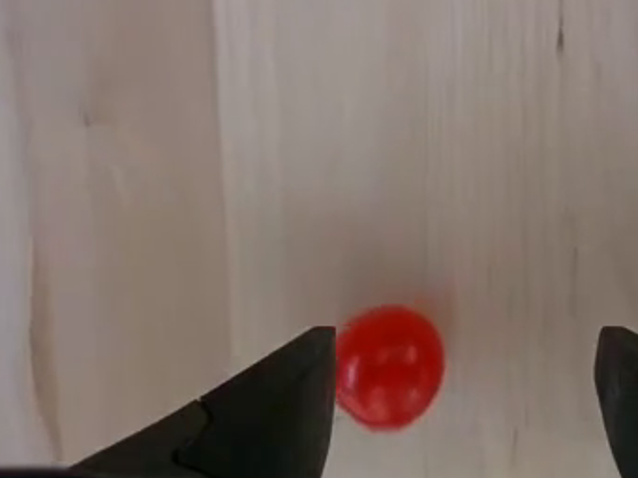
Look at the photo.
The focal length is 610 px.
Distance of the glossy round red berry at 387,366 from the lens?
11.6 centimetres, roughly.
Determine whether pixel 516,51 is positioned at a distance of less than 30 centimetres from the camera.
yes
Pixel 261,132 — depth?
13.3 centimetres, roughly.
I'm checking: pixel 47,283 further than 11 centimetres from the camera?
yes
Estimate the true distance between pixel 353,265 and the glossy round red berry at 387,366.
Around 2.5 centimetres.
